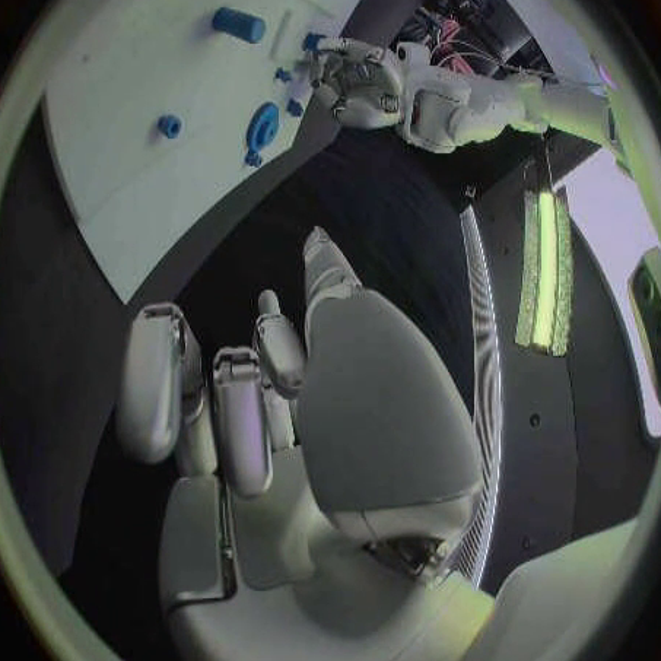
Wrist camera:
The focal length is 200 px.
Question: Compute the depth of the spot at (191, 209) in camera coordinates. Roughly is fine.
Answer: 19 centimeters.

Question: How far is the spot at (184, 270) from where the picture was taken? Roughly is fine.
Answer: The spot at (184, 270) sits about 25 centimeters away.

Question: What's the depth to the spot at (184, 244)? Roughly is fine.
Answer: That's 22 centimeters.

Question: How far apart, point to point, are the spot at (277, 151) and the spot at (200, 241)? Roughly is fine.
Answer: 20 centimeters

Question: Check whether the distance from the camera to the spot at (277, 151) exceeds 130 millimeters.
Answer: Yes.

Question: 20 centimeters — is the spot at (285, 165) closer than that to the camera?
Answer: No.

